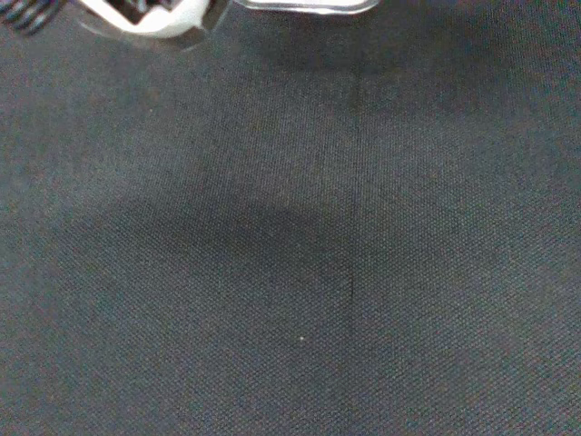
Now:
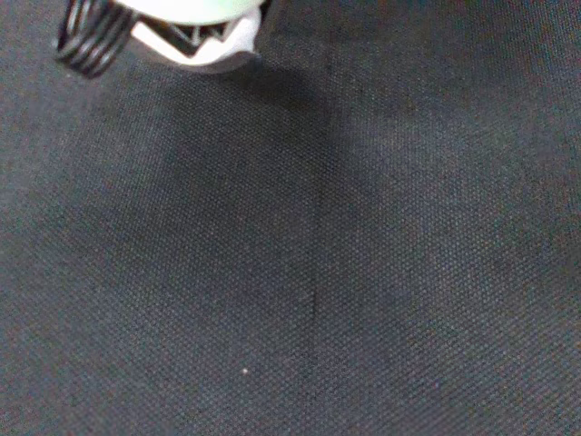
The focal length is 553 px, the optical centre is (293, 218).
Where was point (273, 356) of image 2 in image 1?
[323, 327]
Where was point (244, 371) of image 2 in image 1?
[301, 338]
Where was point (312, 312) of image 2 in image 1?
[351, 294]
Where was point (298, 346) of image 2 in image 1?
[341, 320]
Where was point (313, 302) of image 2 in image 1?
[351, 287]
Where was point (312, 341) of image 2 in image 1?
[351, 316]
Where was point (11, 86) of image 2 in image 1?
[107, 120]
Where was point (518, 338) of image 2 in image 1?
[509, 312]
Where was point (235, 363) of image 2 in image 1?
[293, 333]
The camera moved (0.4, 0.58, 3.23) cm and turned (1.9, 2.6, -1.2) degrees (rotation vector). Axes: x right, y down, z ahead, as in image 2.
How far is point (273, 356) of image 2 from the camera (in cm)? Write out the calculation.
In image 1: (323, 327)
Lens distortion: small
Without the rotation = (323, 327) rotated by (-1.9, -2.6, 1.2) degrees = (296, 346)
Disparity in x = 296 - 273 = 23 px
Pixels from centre = 296 - 293 = 3 px
Depth = (focal length * move right - pixels from centre * move ahead) / disparity = (553 * 0.4 - 3 * 3.23) / 23 = (221.2 - 9.69) / 23 = 211.51 / 23 = 9.2 cm
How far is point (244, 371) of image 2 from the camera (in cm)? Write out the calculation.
In image 1: (301, 338)
Lens distortion: small
Without the rotation = (301, 338) rotated by (-1.9, -2.6, 1.2) degrees = (273, 357)
Disparity in x = 273 - 244 = 29 px
Pixels from centre = 273 - 293 = -20 px
Depth = (focal length * move right - pixels from centre * move ahead) / disparity = (553 * 0.4 - (-20) * 3.23) / 29 = (221.2 - (-64.6)) / 29 = 285.8 / 29 = 9.9 cm
